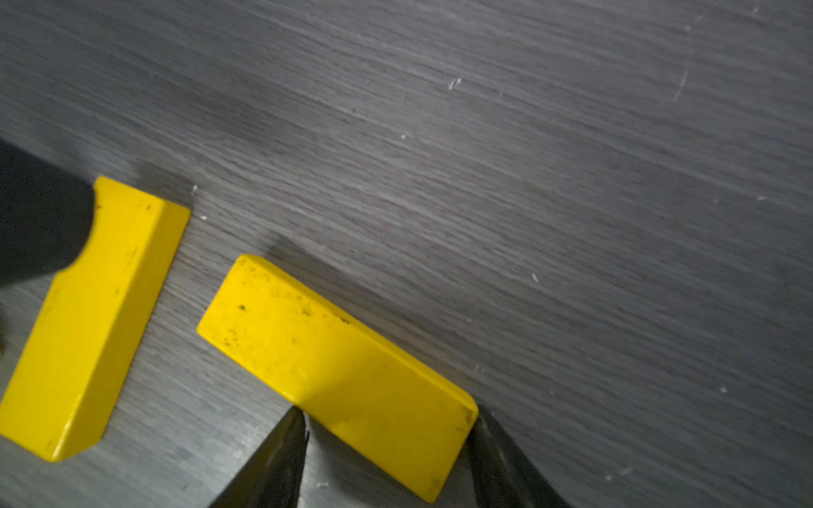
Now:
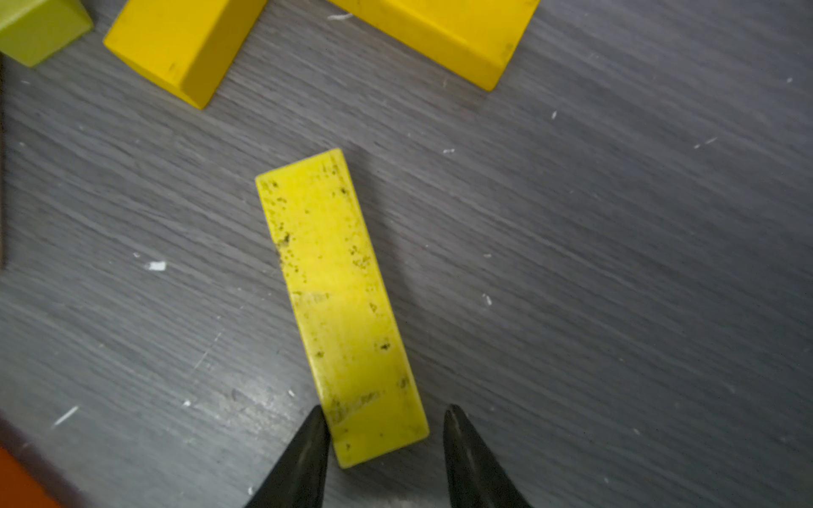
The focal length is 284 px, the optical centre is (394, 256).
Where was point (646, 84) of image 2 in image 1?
[542, 403]
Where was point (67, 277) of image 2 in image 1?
out of view
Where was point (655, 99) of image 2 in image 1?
[553, 422]
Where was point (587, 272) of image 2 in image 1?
out of view
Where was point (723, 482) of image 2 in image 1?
out of view
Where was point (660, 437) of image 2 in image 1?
out of view
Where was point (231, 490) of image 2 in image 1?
out of view
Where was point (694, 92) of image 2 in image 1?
[600, 413]
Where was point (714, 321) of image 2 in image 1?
out of view
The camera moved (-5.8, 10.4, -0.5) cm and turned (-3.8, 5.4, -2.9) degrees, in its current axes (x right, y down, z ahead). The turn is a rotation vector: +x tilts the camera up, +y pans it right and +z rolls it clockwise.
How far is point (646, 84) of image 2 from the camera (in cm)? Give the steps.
Match in image 1: (542, 403)
Lens distortion: small, but non-square pixels can throw off triangulation
Depth by eye ≈ 10.8 cm
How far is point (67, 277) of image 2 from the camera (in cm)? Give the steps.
Match in image 1: out of view, so can't triangulate
Depth by eye ≈ 10.2 cm
